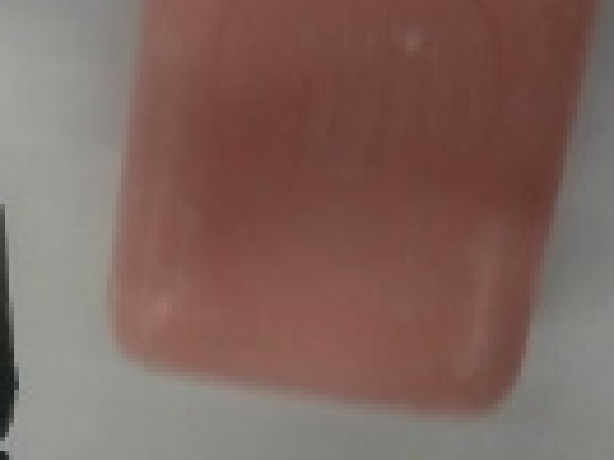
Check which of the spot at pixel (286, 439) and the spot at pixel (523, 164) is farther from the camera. the spot at pixel (286, 439)
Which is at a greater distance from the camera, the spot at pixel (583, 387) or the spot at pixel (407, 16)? the spot at pixel (583, 387)
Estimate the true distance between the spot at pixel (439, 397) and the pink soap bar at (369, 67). 4.2 cm
